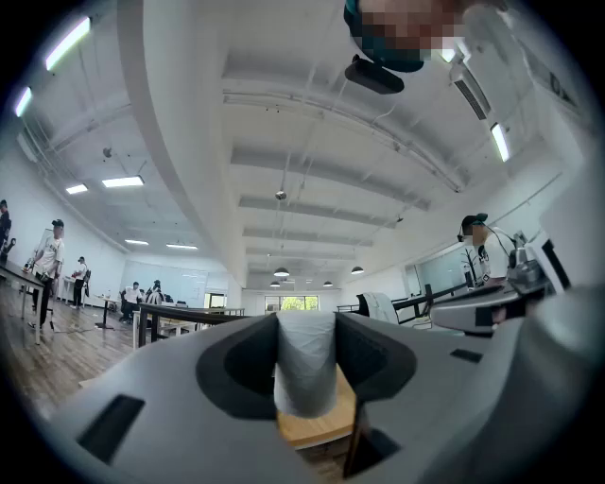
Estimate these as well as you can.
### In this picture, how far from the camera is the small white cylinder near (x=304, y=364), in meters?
Roughly 0.073 m from the viewpoint.

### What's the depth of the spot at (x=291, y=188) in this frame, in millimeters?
Around 3290 mm.

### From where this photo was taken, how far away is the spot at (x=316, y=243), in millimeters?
It's about 5550 mm away.

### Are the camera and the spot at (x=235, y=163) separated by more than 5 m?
No.

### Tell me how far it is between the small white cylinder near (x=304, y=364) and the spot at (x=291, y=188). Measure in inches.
My estimate is 138.2 in.

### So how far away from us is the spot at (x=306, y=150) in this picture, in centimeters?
239.5 cm, roughly.

